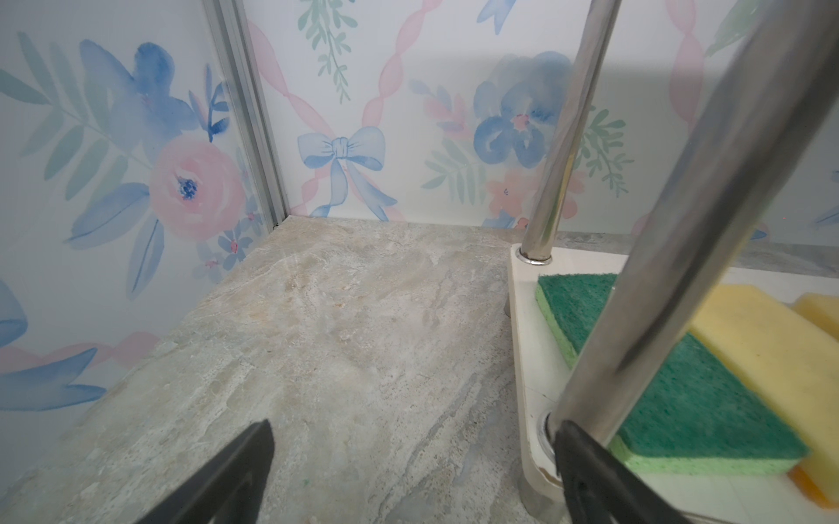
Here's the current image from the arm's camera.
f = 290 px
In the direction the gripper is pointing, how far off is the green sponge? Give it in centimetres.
2.1 centimetres
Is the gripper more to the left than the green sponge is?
yes
